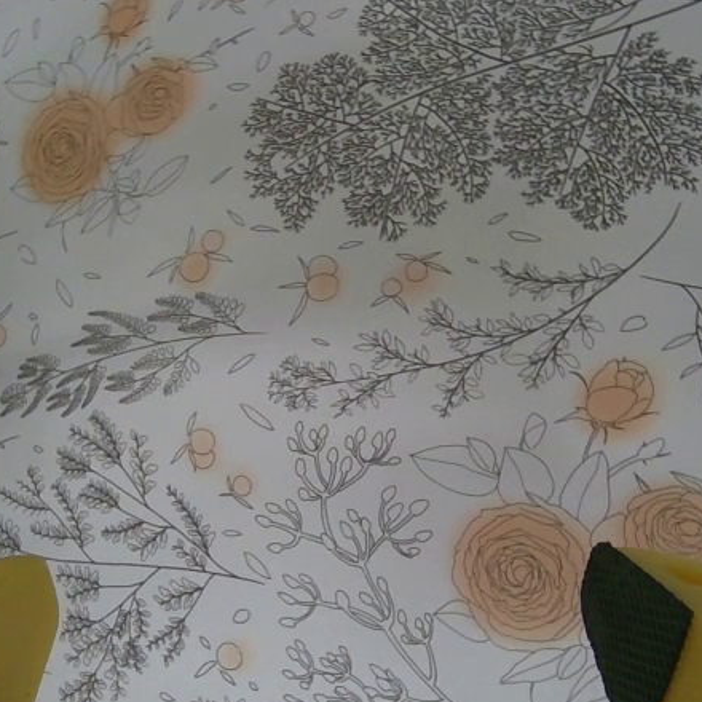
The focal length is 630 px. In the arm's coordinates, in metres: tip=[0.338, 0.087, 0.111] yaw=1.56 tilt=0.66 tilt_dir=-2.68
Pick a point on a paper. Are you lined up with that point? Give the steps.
Paper: pixel (299, 299)
Spot straight below the gripper: (429, 502)
Error right in the image ~ -0.040 m
Error up in the image ~ 0.065 m
Image right, in the arm's axes = (cos(yaw), sin(yaw)) = (cos(1.56), sin(1.56)) = (0.011, 1.000)
Image up, in the arm's axes = (-sin(yaw), cos(yaw)) = (-1.000, 0.011)
Move = error right * image right + error up * image up = -0.040 * (0.011, 1.000) + 0.065 * (-1.000, 0.011) = (-0.065, -0.039) m
Target = tip + move = (0.338, 0.087) + (-0.065, -0.039) = (0.273, 0.048) m
Distance to move = sqrt((-0.065)**2 + (-0.039)**2) = 0.076 m
Lined up (within 0.02 m)? 0.076 >= 0.02, so no
